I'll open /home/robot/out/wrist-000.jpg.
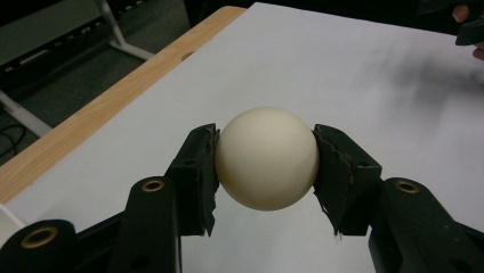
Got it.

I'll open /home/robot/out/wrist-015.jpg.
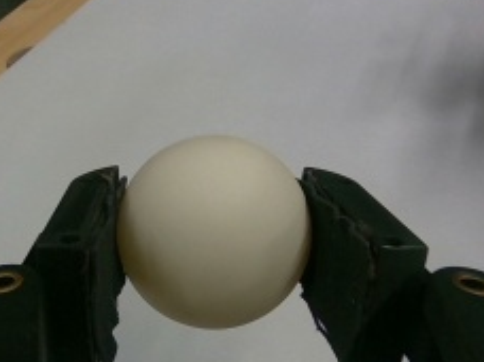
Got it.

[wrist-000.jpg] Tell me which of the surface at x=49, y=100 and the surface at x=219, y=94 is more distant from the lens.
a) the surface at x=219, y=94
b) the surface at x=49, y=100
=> b)
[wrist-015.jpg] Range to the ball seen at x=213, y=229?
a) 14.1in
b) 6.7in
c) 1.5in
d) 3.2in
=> d)
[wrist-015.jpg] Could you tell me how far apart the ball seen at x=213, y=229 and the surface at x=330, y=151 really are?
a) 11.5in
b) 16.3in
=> a)
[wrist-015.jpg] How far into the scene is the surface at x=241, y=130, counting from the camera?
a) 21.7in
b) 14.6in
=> b)
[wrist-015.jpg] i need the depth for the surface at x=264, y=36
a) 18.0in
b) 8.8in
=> a)
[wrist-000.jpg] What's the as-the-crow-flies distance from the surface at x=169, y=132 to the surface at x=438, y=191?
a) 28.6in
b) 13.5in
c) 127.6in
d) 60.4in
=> b)
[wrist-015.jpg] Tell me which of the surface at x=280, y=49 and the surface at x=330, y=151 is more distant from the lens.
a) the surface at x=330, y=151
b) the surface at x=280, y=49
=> b)
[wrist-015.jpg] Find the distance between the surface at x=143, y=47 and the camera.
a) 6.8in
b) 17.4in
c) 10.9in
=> b)
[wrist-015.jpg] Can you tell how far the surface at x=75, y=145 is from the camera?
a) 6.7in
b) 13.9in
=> b)
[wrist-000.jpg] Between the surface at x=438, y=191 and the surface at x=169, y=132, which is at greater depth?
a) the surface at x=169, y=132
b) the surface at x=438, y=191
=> a)
